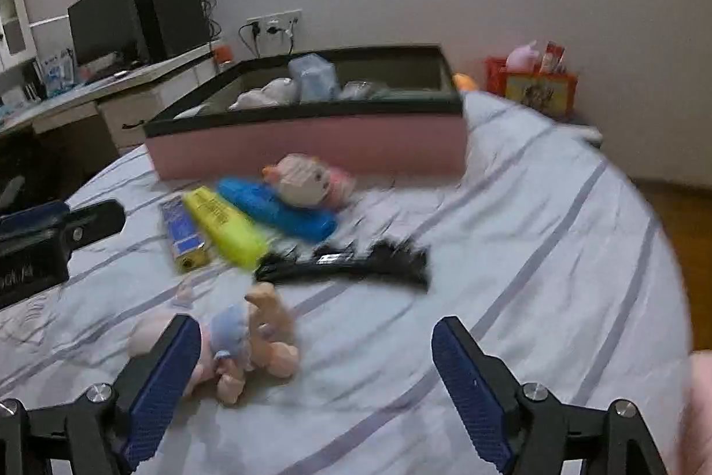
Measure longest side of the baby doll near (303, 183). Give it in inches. Roughly 2.2 in
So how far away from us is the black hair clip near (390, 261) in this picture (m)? Roughly 0.175 m
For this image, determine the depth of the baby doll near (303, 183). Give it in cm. Roughly 21.4 cm
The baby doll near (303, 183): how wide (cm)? Roughly 3.3 cm
